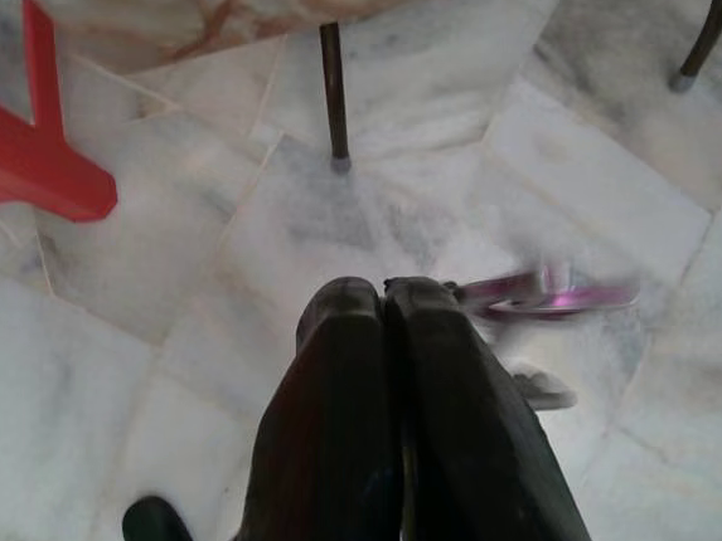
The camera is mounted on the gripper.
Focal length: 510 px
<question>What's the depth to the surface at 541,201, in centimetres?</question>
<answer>68.2 cm</answer>
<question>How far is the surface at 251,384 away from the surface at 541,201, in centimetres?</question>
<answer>45.4 cm</answer>
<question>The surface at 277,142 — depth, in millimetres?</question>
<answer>706 mm</answer>
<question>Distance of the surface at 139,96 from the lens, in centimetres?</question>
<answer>72.8 cm</answer>
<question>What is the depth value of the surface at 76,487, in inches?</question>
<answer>25.5 in</answer>
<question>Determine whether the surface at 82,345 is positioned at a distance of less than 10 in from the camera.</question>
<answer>nope</answer>
